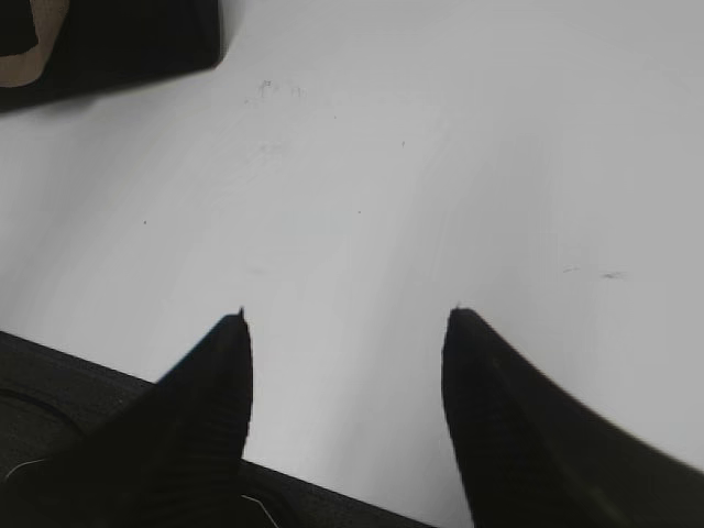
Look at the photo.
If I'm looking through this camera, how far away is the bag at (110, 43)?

15.4 inches.

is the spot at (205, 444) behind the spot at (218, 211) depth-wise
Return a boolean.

False

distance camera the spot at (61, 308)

14.3 inches.

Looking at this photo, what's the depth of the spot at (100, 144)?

16.2 inches.

